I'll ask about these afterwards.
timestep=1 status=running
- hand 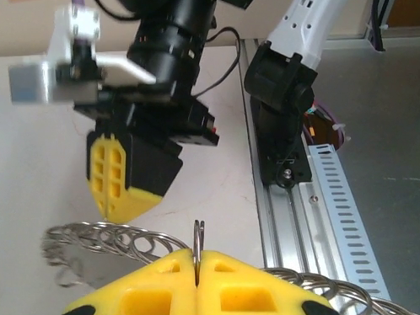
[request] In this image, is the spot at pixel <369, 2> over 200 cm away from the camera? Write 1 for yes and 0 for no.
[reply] 0
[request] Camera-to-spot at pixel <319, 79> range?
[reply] 64.0 cm.
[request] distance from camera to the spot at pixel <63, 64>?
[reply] 17.5 cm.
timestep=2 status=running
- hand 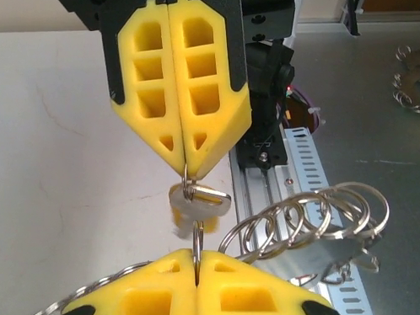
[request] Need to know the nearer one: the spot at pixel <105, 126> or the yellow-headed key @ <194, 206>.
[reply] The yellow-headed key @ <194, 206>.
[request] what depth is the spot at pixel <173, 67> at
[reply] 11.5 cm.
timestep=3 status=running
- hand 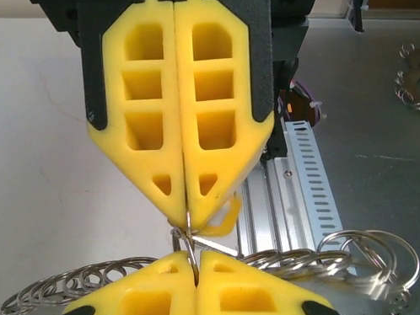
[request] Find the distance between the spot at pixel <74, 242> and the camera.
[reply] 38.9 cm.
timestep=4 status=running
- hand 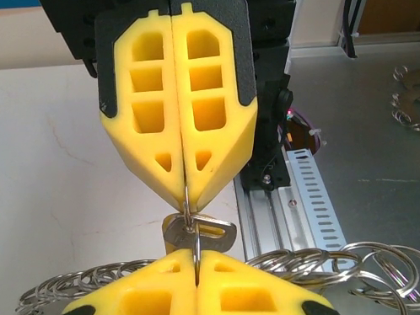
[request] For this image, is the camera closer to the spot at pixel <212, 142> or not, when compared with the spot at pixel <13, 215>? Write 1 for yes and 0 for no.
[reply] 1
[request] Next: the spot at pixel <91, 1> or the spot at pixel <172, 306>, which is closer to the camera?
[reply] The spot at pixel <172, 306>.
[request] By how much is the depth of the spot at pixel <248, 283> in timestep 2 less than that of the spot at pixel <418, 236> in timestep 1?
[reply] 34.7 cm.
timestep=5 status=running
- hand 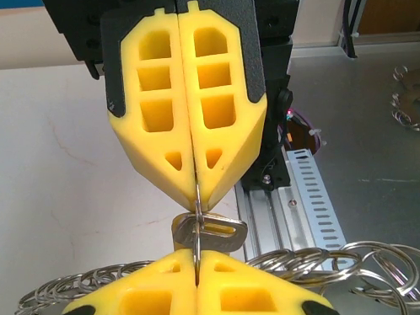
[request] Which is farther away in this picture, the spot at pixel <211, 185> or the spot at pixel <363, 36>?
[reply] The spot at pixel <363, 36>.
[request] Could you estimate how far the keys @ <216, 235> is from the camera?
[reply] 11.8 cm.
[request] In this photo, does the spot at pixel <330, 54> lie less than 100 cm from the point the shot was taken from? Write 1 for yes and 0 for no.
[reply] 1
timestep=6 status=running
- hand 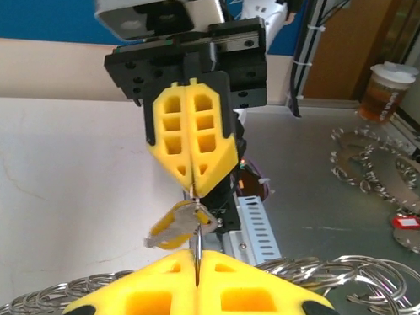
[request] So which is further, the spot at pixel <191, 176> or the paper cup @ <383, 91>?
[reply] The paper cup @ <383, 91>.
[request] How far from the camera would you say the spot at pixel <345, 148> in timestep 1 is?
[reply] 52.0 cm.
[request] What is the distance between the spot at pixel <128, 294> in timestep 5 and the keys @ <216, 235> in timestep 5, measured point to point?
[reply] 5.1 cm.
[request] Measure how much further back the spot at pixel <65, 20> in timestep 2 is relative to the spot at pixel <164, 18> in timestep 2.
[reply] 59.5 cm.
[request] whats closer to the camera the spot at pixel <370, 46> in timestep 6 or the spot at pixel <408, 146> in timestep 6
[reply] The spot at pixel <408, 146> in timestep 6.
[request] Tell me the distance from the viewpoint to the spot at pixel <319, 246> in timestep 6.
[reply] 51.1 cm.
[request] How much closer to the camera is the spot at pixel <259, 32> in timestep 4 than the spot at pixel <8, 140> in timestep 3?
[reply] 33.0 cm.
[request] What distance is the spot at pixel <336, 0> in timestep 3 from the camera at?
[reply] 71.6 cm.
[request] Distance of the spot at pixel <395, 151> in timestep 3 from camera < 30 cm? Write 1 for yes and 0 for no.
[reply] 0
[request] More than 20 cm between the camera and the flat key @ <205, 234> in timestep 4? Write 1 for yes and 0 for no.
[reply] 0
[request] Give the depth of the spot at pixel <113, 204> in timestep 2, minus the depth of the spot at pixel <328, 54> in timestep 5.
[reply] -31.0 cm.
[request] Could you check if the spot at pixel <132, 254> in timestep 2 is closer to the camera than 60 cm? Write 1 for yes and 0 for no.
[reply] 1
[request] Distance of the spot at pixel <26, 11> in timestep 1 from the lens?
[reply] 69.4 cm.
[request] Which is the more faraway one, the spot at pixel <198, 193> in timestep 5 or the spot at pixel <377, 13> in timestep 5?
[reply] The spot at pixel <377, 13> in timestep 5.
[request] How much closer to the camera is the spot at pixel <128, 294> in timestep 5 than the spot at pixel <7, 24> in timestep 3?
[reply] 59.7 cm.
